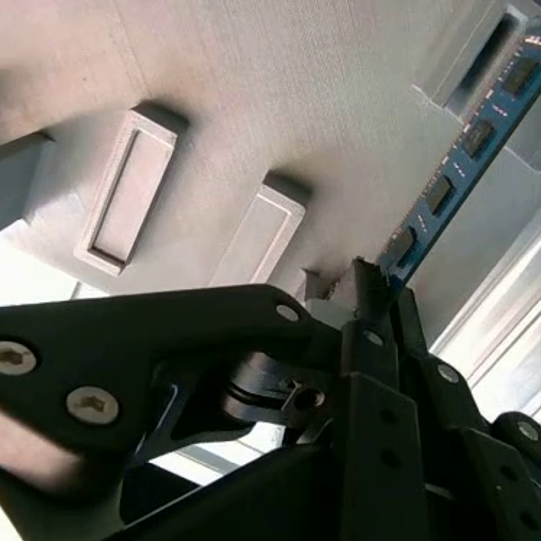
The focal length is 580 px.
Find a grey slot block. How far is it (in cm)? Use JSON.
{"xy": [149, 136], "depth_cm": 18.4}
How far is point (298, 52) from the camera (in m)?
0.180
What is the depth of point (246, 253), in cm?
20.6
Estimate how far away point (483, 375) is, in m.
0.248
